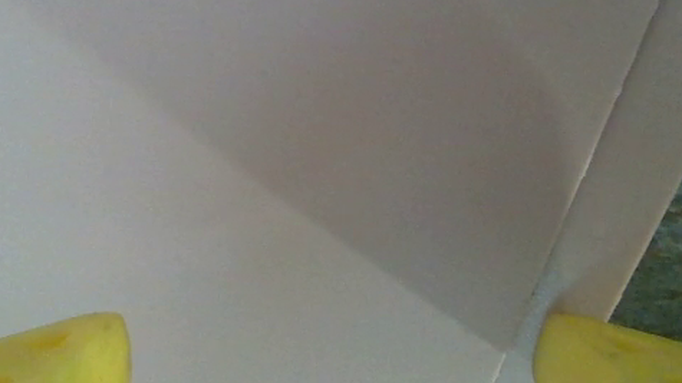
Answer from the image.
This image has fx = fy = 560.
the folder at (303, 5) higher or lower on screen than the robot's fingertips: higher
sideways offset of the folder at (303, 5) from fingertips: 0.6 centimeters left
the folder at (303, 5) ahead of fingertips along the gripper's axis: 2.0 centimeters
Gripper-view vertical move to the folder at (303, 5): up
